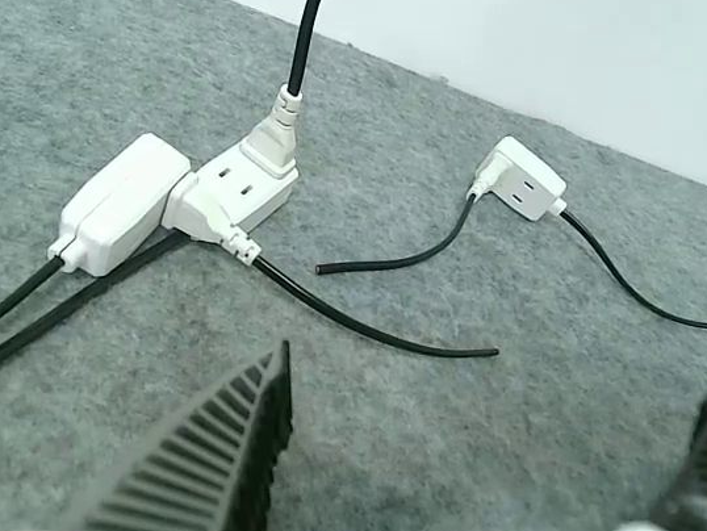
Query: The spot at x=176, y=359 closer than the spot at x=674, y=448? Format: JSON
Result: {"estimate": true}
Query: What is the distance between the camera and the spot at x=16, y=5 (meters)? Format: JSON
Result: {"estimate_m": 0.290}
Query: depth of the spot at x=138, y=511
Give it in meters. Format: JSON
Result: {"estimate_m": 0.080}
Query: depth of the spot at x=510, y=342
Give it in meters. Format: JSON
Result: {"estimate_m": 0.290}
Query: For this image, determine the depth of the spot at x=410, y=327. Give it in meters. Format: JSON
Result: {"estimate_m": 0.266}
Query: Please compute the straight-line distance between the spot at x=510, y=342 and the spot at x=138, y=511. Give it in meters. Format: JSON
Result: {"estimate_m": 0.235}
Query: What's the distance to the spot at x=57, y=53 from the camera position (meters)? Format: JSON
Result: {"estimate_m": 0.281}
